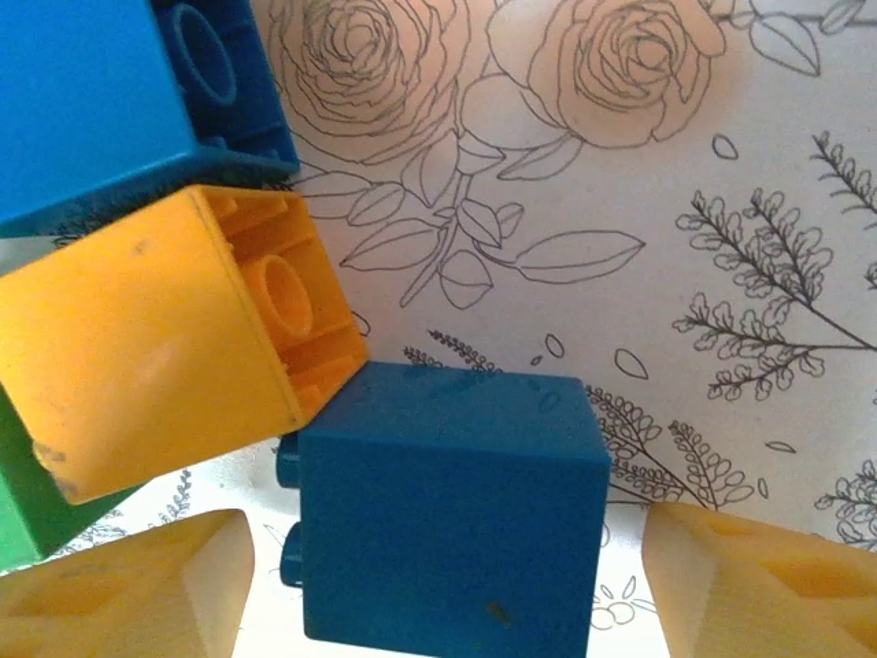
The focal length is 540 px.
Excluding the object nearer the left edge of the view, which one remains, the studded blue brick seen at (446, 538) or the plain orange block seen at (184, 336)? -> the studded blue brick
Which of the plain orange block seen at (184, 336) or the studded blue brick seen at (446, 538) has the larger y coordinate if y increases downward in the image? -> the studded blue brick
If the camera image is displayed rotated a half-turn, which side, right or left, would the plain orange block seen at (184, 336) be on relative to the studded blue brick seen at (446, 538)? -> right
